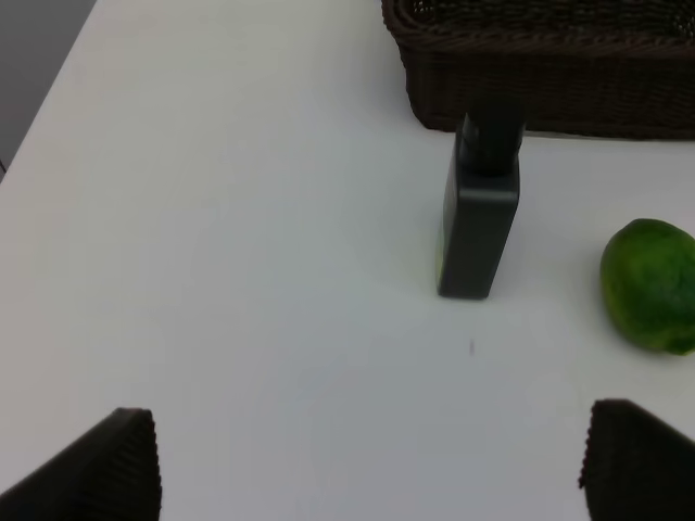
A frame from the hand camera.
> Taking the camera as the origin, where is the dark green bottle? Express it as x, y, z in centimetres along x right, y down, z forward.
(6.9, -2.3, 36.1)
